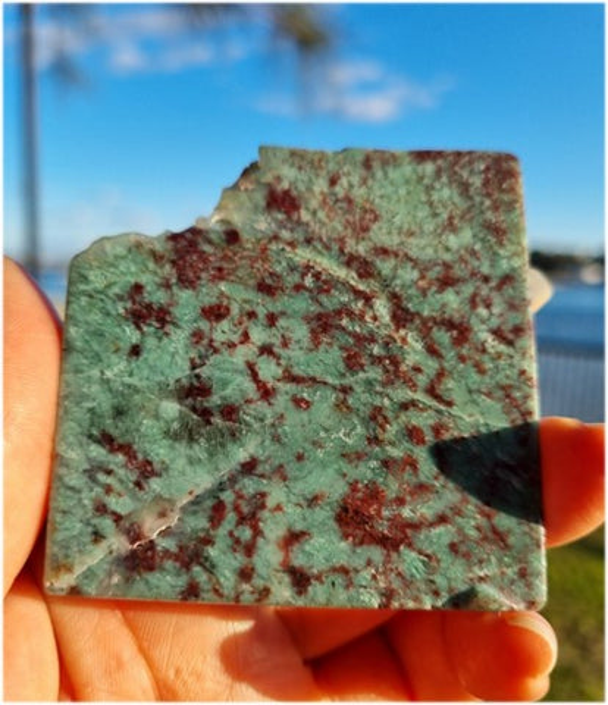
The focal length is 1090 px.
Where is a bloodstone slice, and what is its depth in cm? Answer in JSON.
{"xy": [310, 395], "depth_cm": 15.4}
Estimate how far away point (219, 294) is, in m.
0.156
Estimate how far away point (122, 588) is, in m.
0.148
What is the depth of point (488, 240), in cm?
15.9
